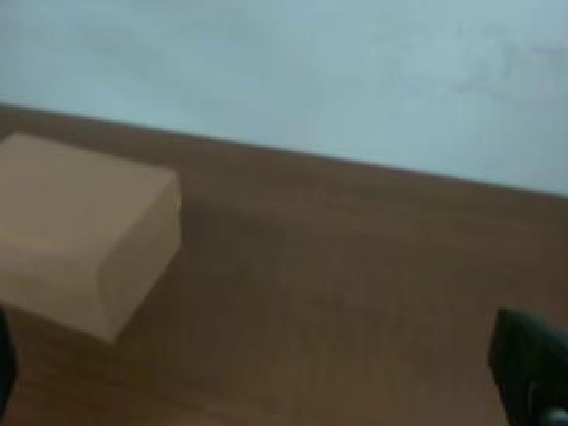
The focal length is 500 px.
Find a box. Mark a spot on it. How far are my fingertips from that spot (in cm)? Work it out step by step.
Where the fingertips would meet: pixel (255, 332), depth ≈ 9.5 cm
Box: pixel (47, 226), depth ≈ 41.7 cm
Forward = object depth - fingertip depth = 41.7 - 9.5 = 32.2 cm
Right of the fingertips ≈ -17.5 cm
Down from the fingertips ≈ 3.0 cm
Distance = √(forward² + right² + down²) = √(32.2² + (-17.5)² + 3.0²) = 36.8 cm
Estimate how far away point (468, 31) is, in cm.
58.4
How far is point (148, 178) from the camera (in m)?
0.481
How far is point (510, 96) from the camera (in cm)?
61.1
